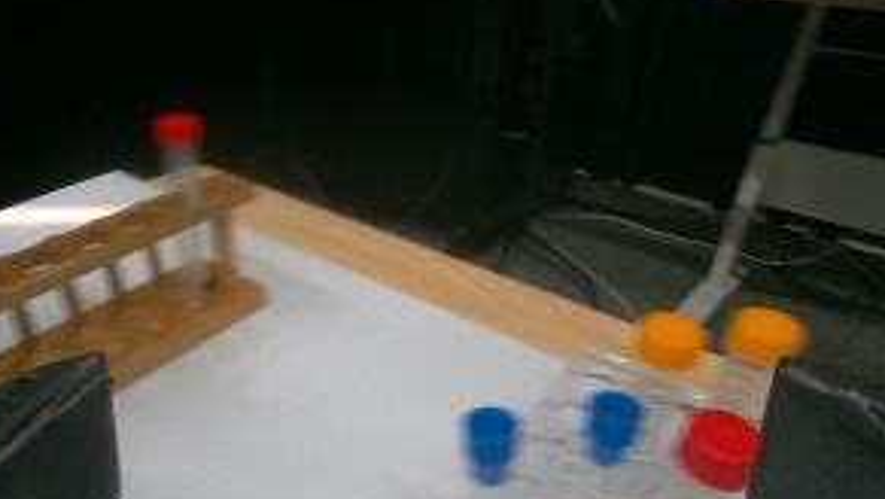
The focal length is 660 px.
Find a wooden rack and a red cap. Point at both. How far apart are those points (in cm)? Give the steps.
Wooden rack: at (156, 317), depth ≈ 41.3 cm
Red cap: at (722, 442), depth ≈ 16.9 cm
Offset in the image plane ≈ 22.5 cm
Depth offset = 41.3 - 16.9 = 24.4 cm
Distance = √(offset in the image plane² + depth offset²) = √(22.5² + 24.4²) = 33.2 cm
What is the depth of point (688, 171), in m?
1.999
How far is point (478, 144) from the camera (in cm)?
154.7
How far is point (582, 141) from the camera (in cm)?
207.8
